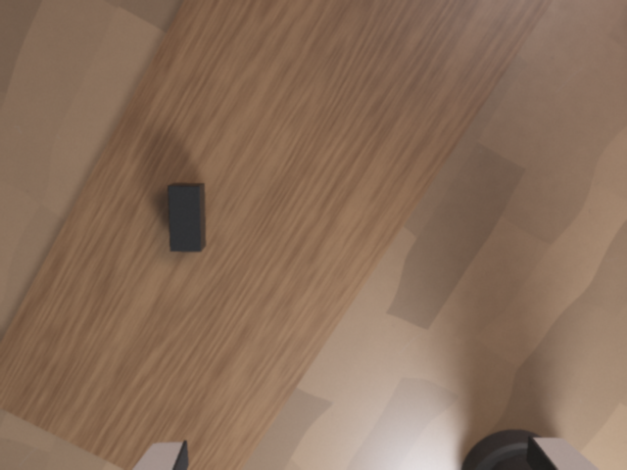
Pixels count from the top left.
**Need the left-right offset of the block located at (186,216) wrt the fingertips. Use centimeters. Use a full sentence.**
In the left-right direction, the block located at (186,216) is displaced from the claw by 10.1 cm to the left.

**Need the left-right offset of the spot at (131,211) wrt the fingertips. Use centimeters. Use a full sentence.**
In the left-right direction, the spot at (131,211) is displaced from the claw by 14.9 cm to the left.

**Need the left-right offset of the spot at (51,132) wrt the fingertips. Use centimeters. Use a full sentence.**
In the left-right direction, the spot at (51,132) is displaced from the claw by 20.4 cm to the left.

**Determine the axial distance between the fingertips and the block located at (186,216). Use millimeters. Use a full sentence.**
Along where the gripper points, the separation between its tips and the block located at (186,216) is 253 mm.

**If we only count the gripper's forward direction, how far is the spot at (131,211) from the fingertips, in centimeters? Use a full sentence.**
Measured along the approach axis, the fingertips are short of the spot at (131,211) by 27.4 cm.

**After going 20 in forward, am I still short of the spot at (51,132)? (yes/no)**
no

